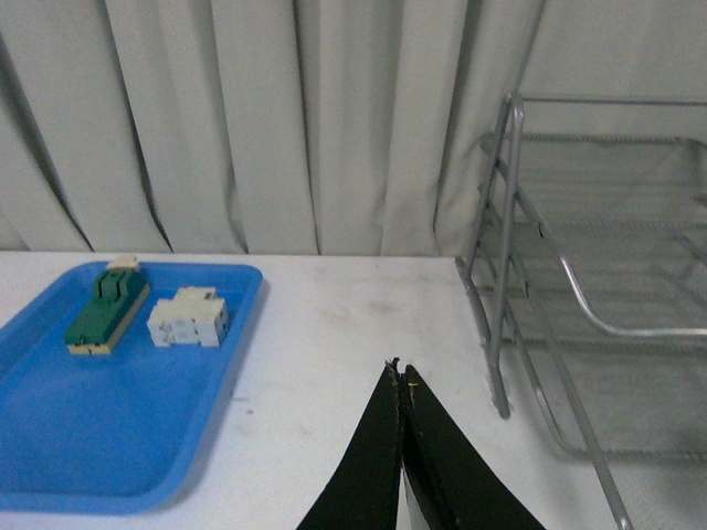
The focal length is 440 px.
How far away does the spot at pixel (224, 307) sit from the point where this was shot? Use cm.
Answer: The camera is 50.6 centimetres from the spot at pixel (224, 307).
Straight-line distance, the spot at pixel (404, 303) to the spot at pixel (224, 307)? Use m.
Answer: They're about 0.224 metres apart.
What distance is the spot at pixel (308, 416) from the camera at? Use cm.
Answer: The depth is 42.0 centimetres.
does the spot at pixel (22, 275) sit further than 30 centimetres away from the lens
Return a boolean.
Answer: True
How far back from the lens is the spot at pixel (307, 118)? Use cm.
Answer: Maybe 54.1 centimetres.
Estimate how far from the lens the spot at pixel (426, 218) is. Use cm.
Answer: Maybe 60.5 centimetres.
